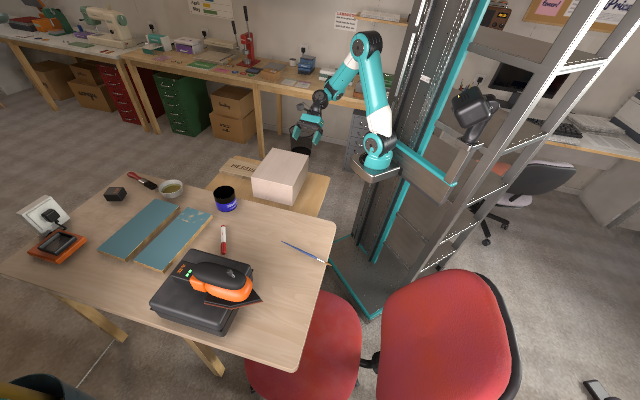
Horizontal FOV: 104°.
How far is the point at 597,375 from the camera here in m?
1.446

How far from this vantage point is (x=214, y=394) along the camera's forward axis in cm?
123.8

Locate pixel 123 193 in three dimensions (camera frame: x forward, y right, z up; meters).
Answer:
(1.086, -0.845, 0.028)

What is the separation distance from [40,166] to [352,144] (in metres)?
2.857

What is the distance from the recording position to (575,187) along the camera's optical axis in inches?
104.26

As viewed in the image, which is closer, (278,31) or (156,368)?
(156,368)

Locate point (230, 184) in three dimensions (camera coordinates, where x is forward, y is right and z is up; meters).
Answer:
(1.275, -0.452, 0.078)

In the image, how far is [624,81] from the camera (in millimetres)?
1998

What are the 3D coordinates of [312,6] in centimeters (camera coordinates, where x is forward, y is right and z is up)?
(218.4, -6.5, 167.4)

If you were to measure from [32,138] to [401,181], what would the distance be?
11.928 feet

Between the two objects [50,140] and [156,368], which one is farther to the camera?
[50,140]

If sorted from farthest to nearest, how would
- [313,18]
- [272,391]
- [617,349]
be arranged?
[313,18]
[617,349]
[272,391]

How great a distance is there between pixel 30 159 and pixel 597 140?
473.3cm

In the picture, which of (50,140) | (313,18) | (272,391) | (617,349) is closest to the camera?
(272,391)

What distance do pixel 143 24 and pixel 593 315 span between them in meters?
4.639

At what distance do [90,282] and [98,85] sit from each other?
10.442ft

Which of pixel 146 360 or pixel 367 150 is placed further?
pixel 146 360

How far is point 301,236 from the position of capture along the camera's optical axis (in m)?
1.029

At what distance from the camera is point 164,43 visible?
237.4 cm

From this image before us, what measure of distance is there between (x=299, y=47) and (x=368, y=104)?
6.111 ft

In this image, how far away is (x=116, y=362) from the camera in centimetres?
129.6

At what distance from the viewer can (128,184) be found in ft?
3.796

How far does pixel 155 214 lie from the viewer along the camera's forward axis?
1020 millimetres
